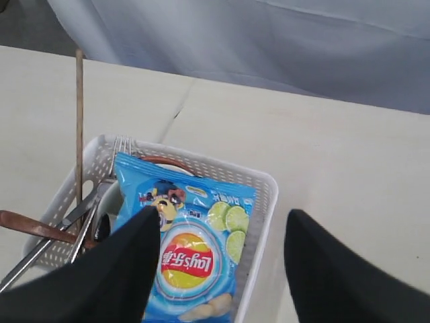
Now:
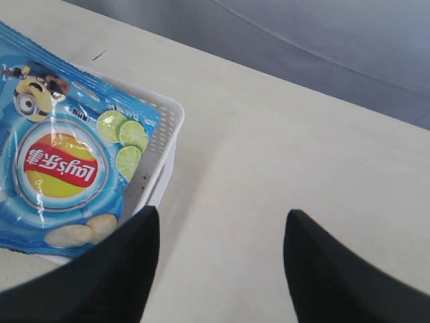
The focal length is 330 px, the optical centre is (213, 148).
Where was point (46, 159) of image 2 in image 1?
[174, 257]
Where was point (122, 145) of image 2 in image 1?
[229, 232]
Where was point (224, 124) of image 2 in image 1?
[309, 171]
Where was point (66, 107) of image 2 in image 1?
[185, 211]
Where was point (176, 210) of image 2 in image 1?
[275, 264]
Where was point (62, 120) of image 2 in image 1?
[183, 223]
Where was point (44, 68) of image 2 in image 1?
[165, 183]
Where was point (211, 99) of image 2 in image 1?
[293, 146]
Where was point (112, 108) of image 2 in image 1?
[217, 199]
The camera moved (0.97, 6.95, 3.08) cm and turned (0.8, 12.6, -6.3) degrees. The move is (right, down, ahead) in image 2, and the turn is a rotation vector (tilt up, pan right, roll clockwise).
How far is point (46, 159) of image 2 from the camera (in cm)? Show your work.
In image 1: (174, 257)
Lens distortion: small
With the camera's turn undone = (174, 257) rotated by (-0.8, -12.6, 6.3) degrees = (84, 259)
Shift in y = 259 − 159 = 100 px
Pixels from centre = 259 − 148 = 111 px
Depth = (focal length × move down − pixels from centre × move ahead) ÷ shift = (330 × 6.95 − 111 × 3.08) ÷ 100 = (2293.5 − 341.88) ÷ 100 = 1951.62 ÷ 100 = 19.5 cm
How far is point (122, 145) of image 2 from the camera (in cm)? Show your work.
In image 1: (229, 232)
Lens distortion: small
With the camera's turn undone = (229, 232) rotated by (-0.8, -12.6, 6.3) degrees = (146, 236)
Shift in y = 236 − 145 = 91 px
Pixels from centre = 236 − 148 = 88 px
Depth = (focal length × move down − pixels from centre × move ahead) ÷ shift = (330 × 6.95 − 88 × 3.08) ÷ 91 = (2293.5 − 271.04) ÷ 91 = 2022.46 ÷ 91 = 22.2 cm
